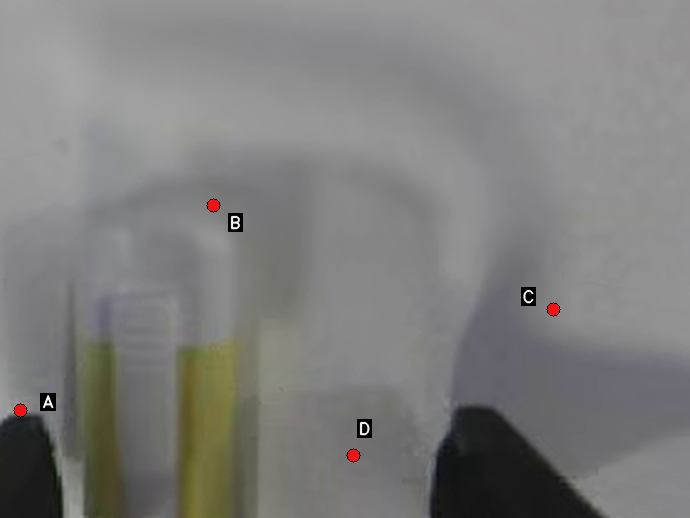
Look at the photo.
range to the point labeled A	5.2 inches
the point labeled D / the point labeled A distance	1.5 inches
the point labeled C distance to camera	4.9 inches
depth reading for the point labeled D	5.1 inches
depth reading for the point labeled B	4.9 inches
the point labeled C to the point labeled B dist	1.4 inches
